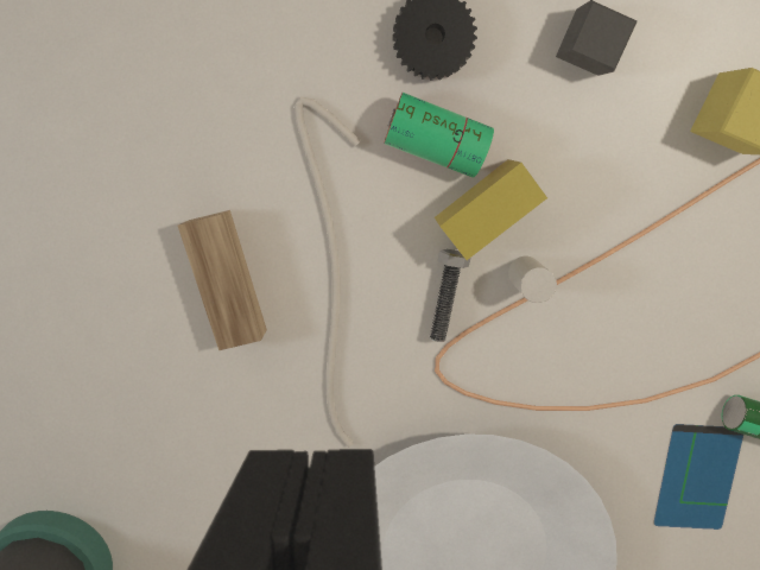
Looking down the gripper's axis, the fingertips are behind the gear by 30.7cm.
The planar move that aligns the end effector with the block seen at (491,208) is 7.5cm to the right and 0.5cm up.
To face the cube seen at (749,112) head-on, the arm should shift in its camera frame up.
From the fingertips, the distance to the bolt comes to 31.4cm.
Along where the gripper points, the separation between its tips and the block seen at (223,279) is 29.5cm.
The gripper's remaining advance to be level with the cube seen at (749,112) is 28.6cm.
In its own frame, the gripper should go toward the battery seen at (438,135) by 4.3cm to the right and 4.7cm up.
